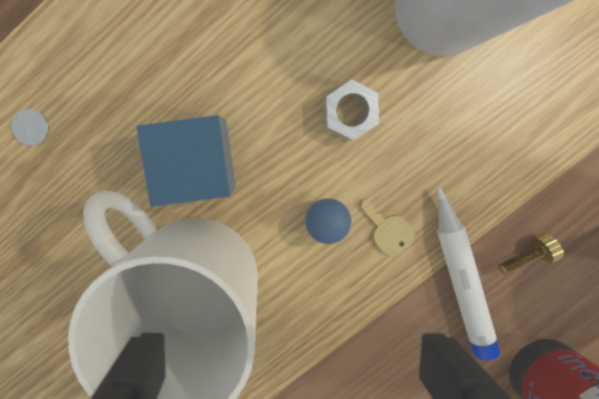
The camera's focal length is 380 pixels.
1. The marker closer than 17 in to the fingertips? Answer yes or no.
Yes.
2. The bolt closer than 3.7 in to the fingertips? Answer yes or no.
No.
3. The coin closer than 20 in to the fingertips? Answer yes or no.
Yes.
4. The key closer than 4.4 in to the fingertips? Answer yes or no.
No.
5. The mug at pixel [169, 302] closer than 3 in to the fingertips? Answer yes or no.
No.
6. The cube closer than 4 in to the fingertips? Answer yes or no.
No.
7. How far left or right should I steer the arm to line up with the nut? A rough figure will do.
2 in right.
